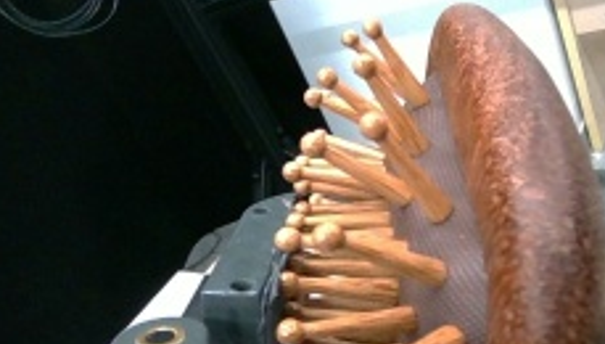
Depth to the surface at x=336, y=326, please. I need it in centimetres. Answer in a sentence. It's about 8.1 cm away.
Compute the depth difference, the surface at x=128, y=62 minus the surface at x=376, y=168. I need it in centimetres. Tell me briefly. 134.5 cm farther.
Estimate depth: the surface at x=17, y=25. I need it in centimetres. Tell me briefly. Somewhere near 128.8 cm.
